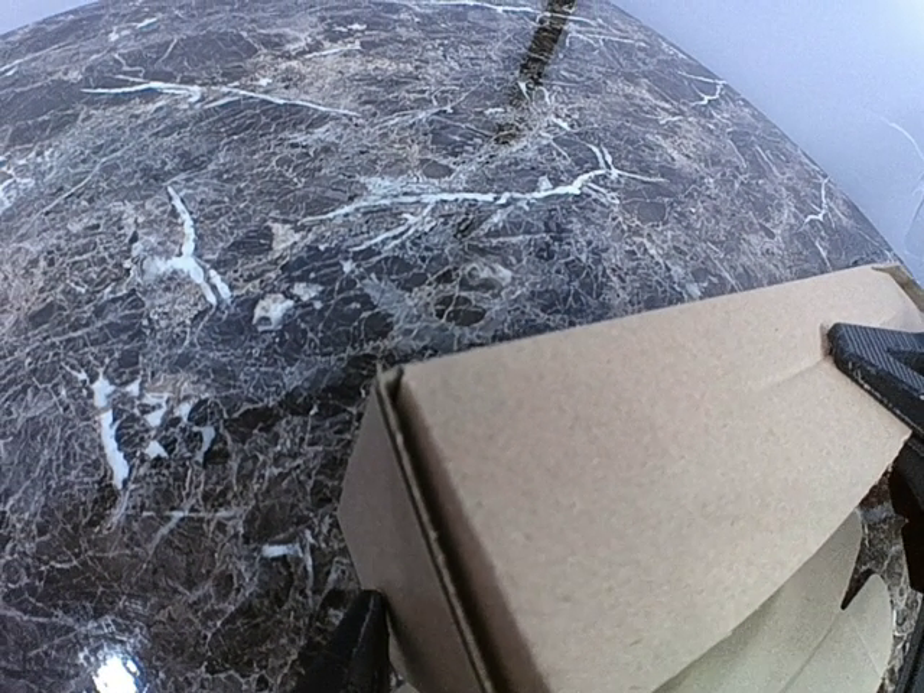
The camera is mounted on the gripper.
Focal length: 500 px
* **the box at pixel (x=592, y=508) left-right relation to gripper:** Right
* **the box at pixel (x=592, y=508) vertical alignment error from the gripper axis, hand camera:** 0.048 m up
